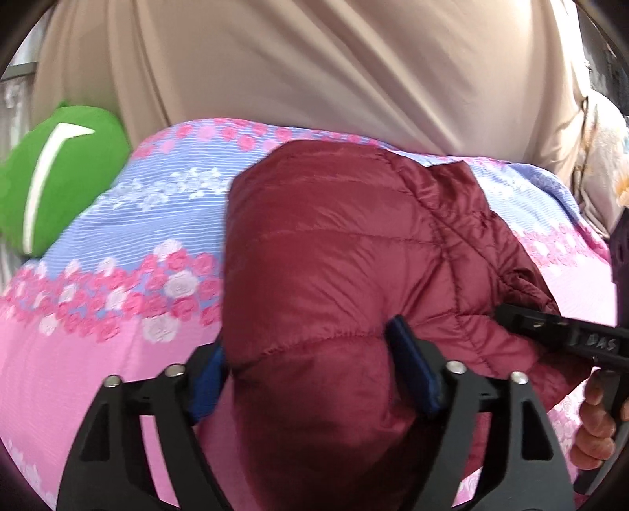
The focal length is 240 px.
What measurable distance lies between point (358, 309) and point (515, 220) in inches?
18.75

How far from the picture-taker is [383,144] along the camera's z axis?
50.0 cm

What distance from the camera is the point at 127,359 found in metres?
0.148

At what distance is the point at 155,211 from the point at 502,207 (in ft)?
2.101

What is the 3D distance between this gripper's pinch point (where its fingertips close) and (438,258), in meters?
0.100

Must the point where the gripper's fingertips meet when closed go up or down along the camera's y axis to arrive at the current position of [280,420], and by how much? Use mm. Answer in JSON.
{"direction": "down", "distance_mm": 23}

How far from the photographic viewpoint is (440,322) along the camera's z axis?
0.434ft

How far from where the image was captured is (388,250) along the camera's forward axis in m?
0.139

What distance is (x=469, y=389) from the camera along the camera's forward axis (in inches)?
2.24

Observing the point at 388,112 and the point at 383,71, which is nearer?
the point at 383,71

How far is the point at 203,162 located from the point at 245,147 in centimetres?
8.8

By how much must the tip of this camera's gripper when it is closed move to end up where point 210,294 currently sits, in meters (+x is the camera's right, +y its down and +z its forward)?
(-0.101, -0.001, 0.091)

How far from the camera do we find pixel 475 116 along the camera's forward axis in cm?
43.3

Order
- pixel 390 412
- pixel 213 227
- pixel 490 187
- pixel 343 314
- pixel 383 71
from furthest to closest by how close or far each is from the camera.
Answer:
pixel 490 187
pixel 383 71
pixel 213 227
pixel 343 314
pixel 390 412

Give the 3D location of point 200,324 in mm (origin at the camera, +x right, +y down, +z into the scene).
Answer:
(-101, 58, 194)

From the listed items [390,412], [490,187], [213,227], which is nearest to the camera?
[390,412]

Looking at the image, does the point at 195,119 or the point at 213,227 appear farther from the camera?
the point at 195,119

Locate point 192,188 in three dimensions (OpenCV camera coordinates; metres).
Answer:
(-0.196, -0.116, 0.347)

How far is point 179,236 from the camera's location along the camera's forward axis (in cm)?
27.0

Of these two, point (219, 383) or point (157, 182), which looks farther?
point (157, 182)

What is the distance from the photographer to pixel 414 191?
0.622 feet

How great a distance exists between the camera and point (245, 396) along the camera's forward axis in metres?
0.086

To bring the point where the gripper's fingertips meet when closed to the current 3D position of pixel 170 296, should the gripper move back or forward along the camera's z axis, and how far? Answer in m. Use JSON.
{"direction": "forward", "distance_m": 0.077}

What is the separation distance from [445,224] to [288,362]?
0.531 feet

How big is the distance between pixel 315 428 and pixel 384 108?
0.555 meters

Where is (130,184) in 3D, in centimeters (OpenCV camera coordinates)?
(-32.2, -13.2, 32.1)

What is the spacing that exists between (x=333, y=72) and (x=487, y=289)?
18.16 inches
